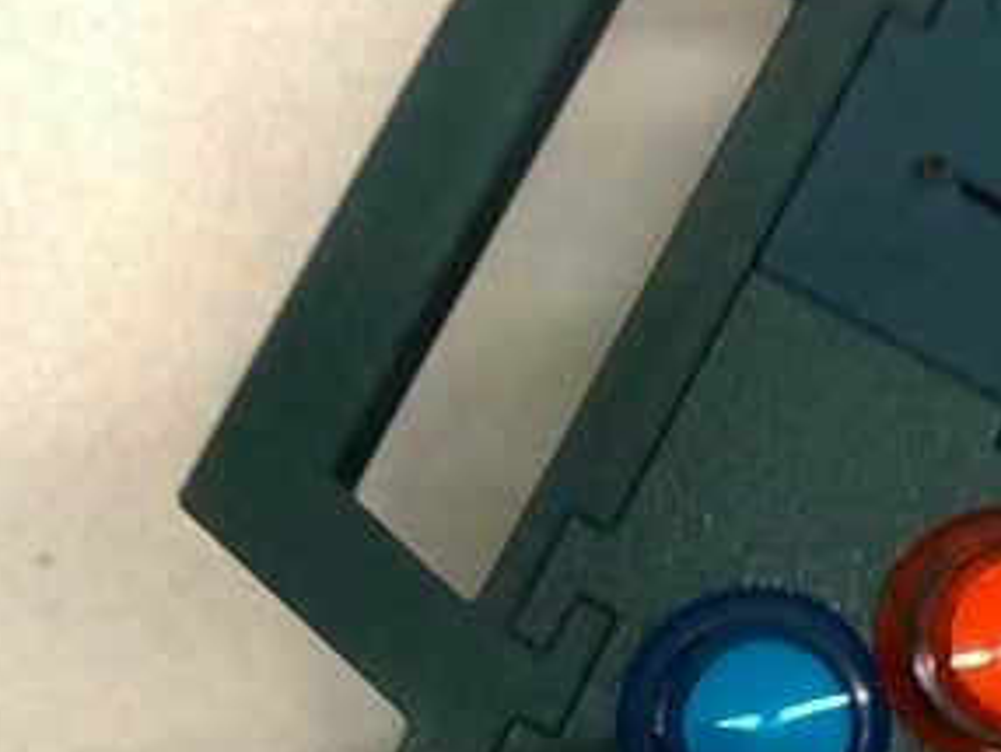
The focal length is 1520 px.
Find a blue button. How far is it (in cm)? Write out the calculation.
Location: (764, 715)
Edges: (617, 719), (876, 678)
Apparent size = √((876 − 617)² + (719 − 678)²) = 262 px
True size ≈ 3.1 cm
Depth = focal length × true size / apparent size = 1520 × 3.1 / 262 = 18.0 cm
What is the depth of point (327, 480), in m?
0.179
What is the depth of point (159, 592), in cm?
26.0
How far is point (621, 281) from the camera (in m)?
0.272
